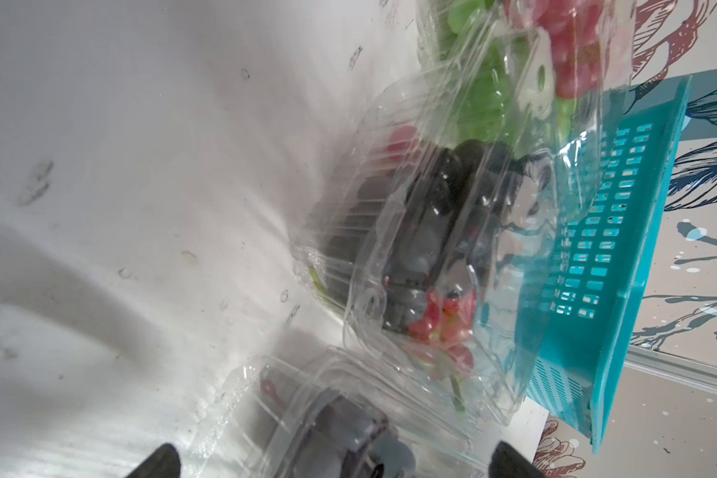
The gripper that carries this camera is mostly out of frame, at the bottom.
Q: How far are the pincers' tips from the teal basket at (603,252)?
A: 25.3 cm
